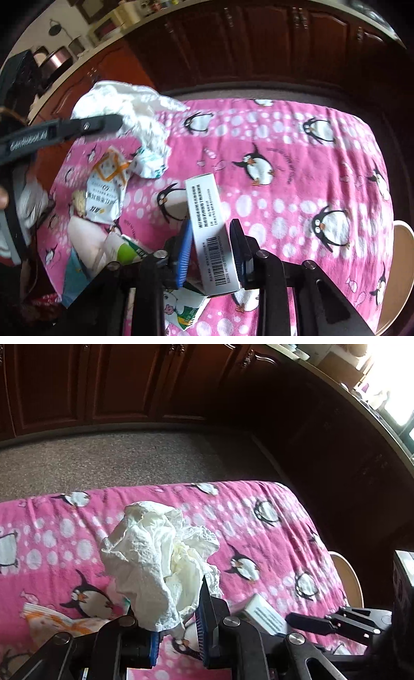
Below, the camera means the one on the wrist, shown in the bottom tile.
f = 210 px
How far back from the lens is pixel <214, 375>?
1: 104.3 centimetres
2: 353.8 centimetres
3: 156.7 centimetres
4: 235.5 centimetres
1: 104.3 centimetres
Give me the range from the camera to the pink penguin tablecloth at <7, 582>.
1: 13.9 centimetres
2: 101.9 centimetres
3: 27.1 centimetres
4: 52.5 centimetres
1: 13.9 centimetres
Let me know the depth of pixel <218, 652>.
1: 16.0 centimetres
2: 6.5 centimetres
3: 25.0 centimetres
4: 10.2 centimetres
2: 6.5 centimetres
